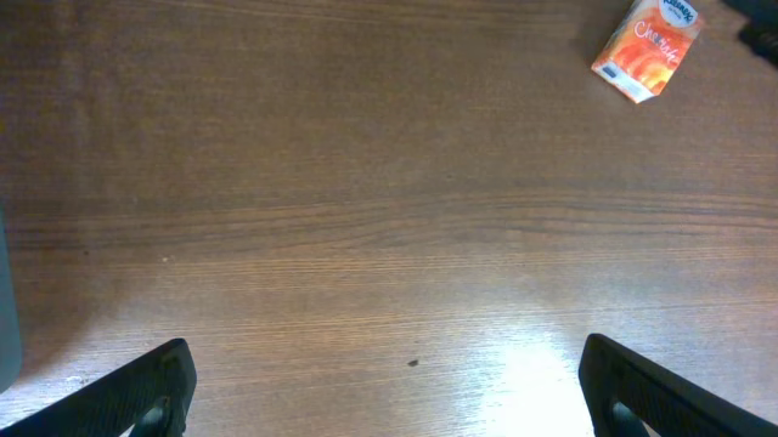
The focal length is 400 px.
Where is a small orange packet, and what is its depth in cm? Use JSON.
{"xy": [647, 47], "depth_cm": 30.6}
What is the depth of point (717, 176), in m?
0.358
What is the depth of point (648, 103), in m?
0.341
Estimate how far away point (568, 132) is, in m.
0.330
